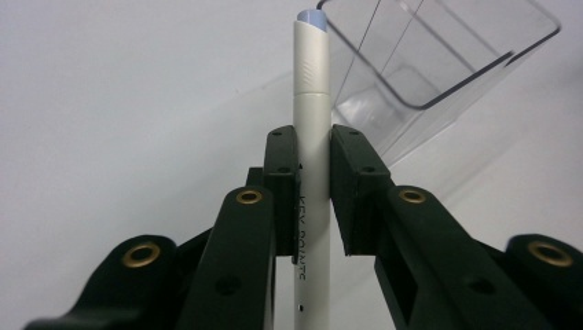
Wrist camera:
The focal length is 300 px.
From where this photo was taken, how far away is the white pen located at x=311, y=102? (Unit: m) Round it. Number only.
0.09
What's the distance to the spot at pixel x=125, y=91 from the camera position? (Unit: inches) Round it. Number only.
9
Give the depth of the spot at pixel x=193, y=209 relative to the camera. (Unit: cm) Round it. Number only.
19
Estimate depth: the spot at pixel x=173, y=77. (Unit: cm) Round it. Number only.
23
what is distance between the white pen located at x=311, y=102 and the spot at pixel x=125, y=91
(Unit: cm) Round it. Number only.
18
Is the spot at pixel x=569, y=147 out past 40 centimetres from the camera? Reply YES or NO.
NO.
